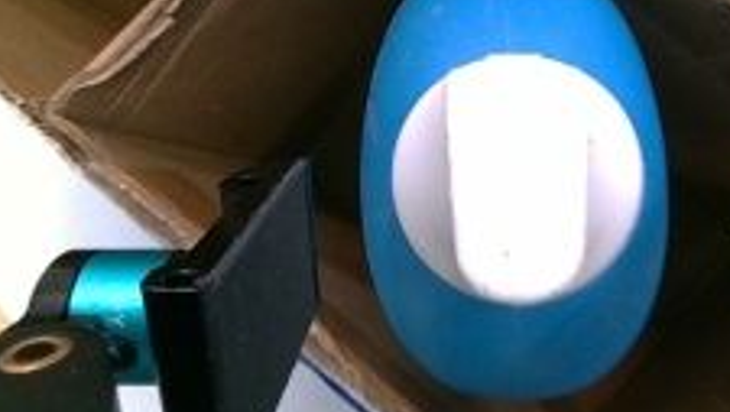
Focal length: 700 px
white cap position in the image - column 520, row 183
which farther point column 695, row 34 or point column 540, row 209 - Point column 695, row 34
